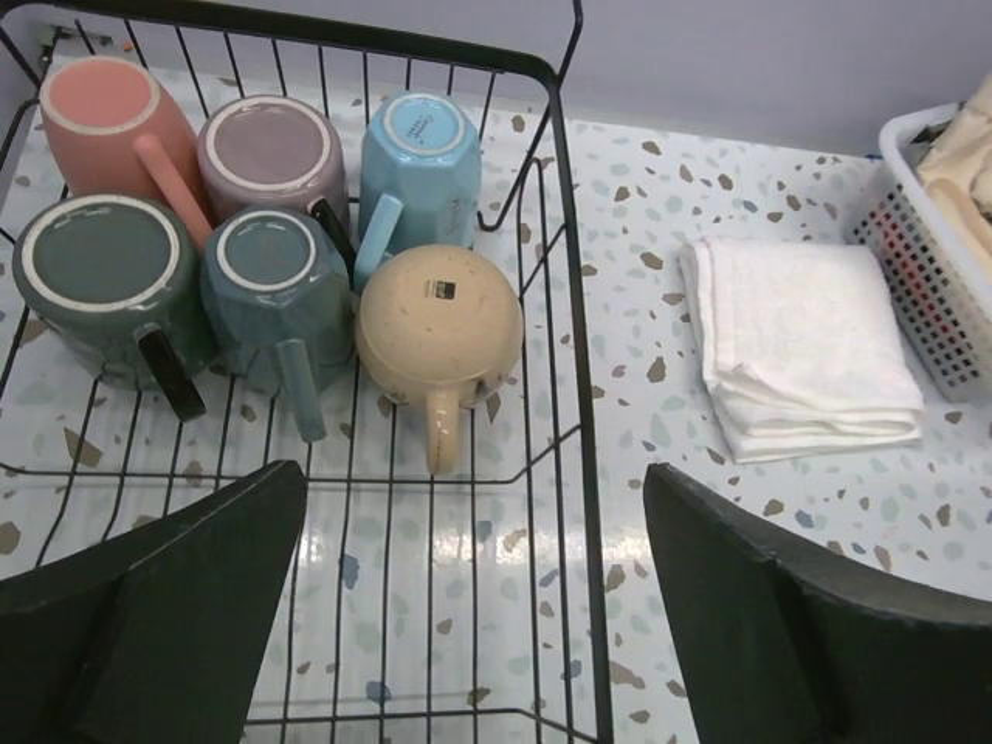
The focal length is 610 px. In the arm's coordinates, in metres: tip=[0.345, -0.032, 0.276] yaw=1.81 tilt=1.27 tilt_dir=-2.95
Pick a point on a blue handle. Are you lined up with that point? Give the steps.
Blue handle: at (388, 213)
Where the gripper would land if lowered straight down: (417, 583)
Gap right in the image ≈ -0.035 m
Gap up in the image ≈ 0.198 m
Image right, in the arm's axes = (cos(yaw), sin(yaw)) = (cos(1.81), sin(1.81)) = (-0.237, 0.972)
Image up, in the arm's axes = (-sin(yaw), cos(yaw)) = (-0.972, -0.237)
Move = gap right * image right + gap up * image up = -0.035 * (-0.237, 0.972) + 0.198 * (-0.972, -0.237) = (-0.184, -0.081) m
Target = tip + move = (0.345, -0.032) + (-0.184, -0.081) = (0.161, -0.113) m
Distance to move = sqrt((-0.184)^2 + (-0.081)^2) = 0.201 m
Lined up (within 0.02 m)? 0.201 >= 0.02, so no
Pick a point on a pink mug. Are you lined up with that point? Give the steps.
Pink mug: at (121, 138)
Where the gripper would land if lowered straight down: (417, 583)
Gap right in the image ≈ -0.178 m
Gap up in the image ≈ 0.210 m
Image right, in the arm's axes = (cos(yaw), sin(yaw)) = (cos(1.81), sin(1.81)) = (-0.237, 0.972)
Image up, in the arm's axes = (-sin(yaw), cos(yaw)) = (-0.972, -0.237)
Move = gap right * image right + gap up * image up = -0.178 * (-0.237, 0.972) + 0.210 * (-0.972, -0.237) = (-0.162, -0.223) m
Target = tip + move = (0.345, -0.032) + (-0.162, -0.223) = (0.183, -0.255) m
Distance to move = sqrt((-0.162)^2 + (-0.223)^2) = 0.276 m
Lined up (within 0.02 m)? 0.276 >= 0.02, so no
